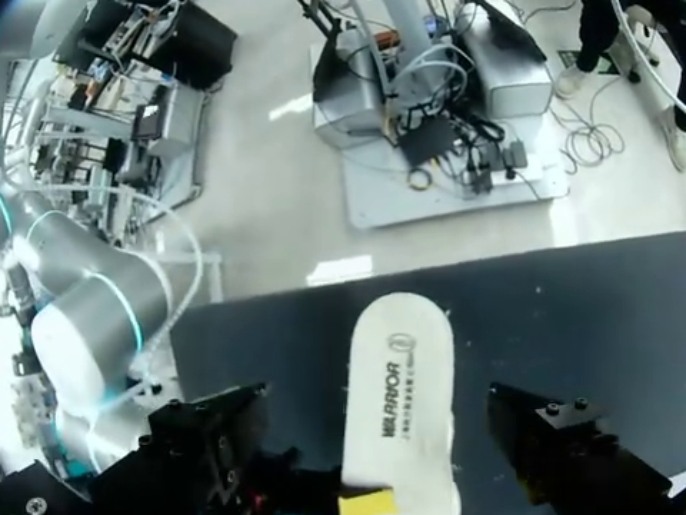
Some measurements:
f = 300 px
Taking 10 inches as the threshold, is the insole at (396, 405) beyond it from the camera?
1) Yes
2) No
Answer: 2)
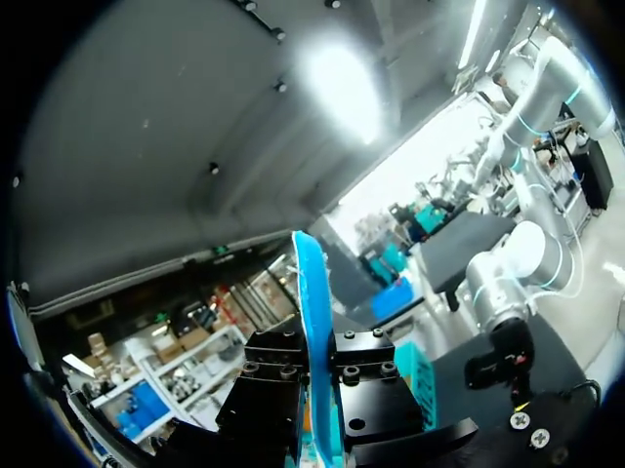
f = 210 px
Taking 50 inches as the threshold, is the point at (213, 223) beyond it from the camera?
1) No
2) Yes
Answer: 2)
